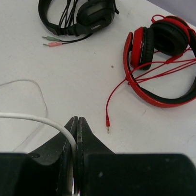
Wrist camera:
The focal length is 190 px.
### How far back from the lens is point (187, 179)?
32 mm

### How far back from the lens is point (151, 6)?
507 mm

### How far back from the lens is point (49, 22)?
454 mm

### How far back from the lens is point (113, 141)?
387 mm

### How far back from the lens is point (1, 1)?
514 mm

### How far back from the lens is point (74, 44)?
466 mm

